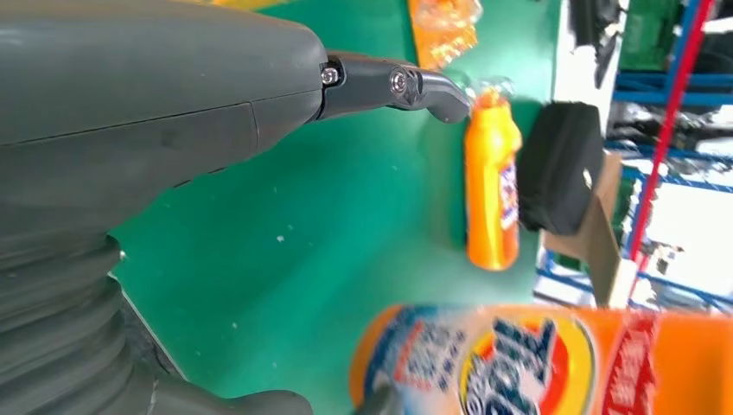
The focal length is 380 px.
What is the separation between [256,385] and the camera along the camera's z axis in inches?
13.23

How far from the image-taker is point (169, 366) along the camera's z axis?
0.270m

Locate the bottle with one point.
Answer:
(492,181)
